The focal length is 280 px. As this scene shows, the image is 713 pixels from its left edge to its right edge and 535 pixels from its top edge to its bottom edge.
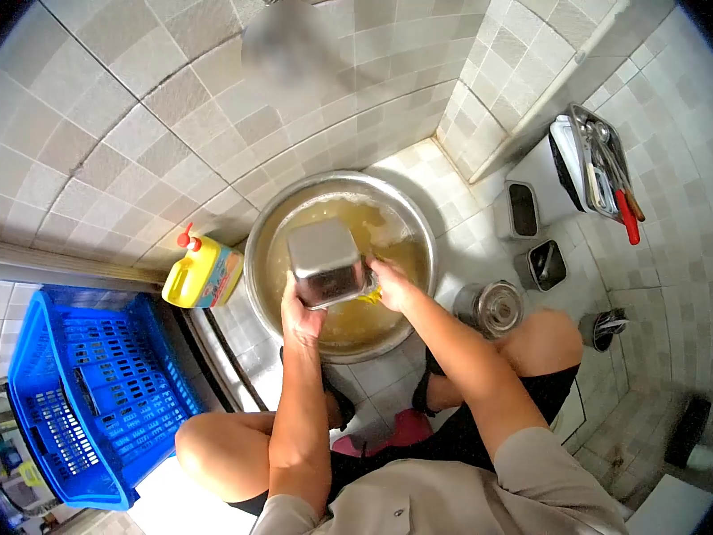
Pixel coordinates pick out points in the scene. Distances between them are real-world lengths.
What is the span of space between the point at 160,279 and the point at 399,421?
81.5cm

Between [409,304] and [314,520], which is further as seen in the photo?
[409,304]

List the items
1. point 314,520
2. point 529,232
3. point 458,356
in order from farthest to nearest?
point 529,232, point 458,356, point 314,520

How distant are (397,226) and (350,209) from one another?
5.08 inches

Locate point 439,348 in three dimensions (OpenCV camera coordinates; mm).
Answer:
(134, 129, 412)

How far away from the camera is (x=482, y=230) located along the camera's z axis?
777mm

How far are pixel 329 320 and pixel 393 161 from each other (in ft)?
1.670

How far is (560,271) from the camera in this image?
0.656m

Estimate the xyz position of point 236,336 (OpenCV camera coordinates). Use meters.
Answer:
(-0.358, 0.204, 0.742)

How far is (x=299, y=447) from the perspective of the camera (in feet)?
1.119

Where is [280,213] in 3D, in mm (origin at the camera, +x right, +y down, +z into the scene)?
(-203, -146, 708)

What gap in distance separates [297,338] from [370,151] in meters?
0.532

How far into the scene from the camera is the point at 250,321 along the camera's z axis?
2.466ft

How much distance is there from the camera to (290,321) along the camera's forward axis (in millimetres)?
479

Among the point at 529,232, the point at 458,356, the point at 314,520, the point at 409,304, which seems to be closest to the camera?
the point at 314,520

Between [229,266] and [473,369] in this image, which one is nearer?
[473,369]

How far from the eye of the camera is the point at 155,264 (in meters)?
0.562

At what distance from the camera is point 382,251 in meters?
0.679

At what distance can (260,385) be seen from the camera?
740mm

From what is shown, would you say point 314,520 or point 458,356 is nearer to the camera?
point 314,520

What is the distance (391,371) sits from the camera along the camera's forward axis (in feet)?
2.405

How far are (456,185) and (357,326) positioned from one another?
523mm

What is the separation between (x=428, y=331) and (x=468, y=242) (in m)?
0.439
